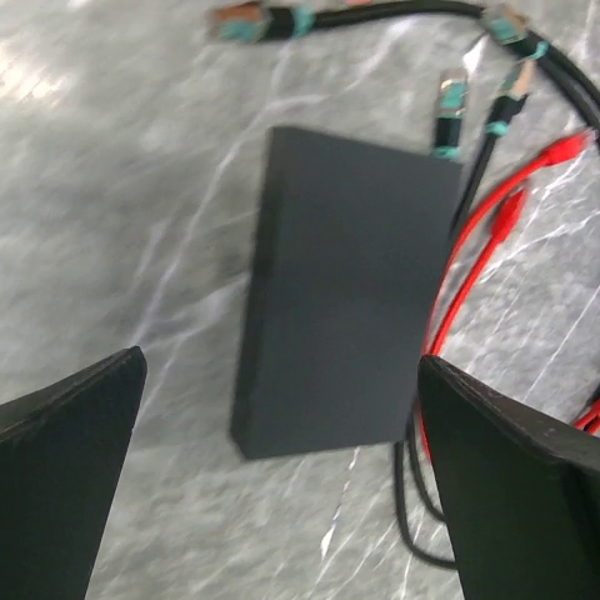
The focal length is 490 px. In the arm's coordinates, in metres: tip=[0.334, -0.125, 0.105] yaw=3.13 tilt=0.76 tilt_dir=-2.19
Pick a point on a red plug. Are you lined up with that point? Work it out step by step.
Red plug: at (509, 211)
Where the gripper would land if it went straight down: (191, 292)
Error right in the picture ≈ 0.191 m
Error up in the picture ≈ 0.031 m
Picture right, in the arm's axes = (cos(yaw), sin(yaw)) = (cos(3.13), sin(3.13)) = (-1.000, 0.012)
Picture up, in the arm's axes = (-sin(yaw), cos(yaw)) = (-0.012, -1.000)
Move = error right × picture right + error up × picture up = 0.191 × (-1.000, 0.012) + 0.031 × (-0.012, -1.000) = (-0.191, -0.029) m
Target = tip + move = (0.334, -0.125) + (-0.191, -0.029) = (0.143, -0.154) m
Length of the move = √((-0.191)² + (-0.029)²) = 0.193 m
Lined up (within 0.02 m)? 0.193 ≥ 0.02, so no
